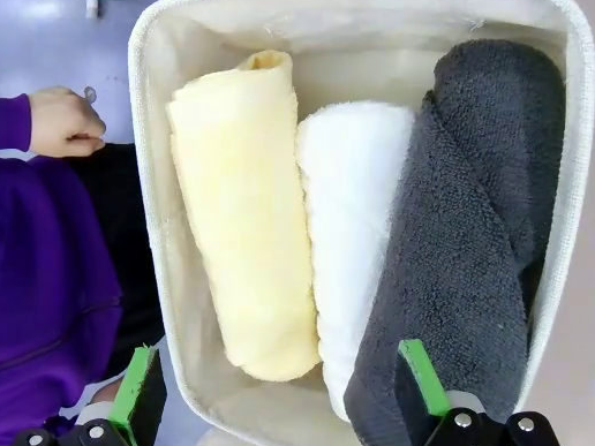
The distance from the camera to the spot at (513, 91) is 16.3 centimeters.
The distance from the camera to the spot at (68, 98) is 45.0 centimeters.
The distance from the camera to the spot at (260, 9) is 19.1 centimeters.
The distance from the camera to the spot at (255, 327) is 27.3 centimeters.
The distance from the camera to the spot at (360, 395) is 18.3 centimeters.
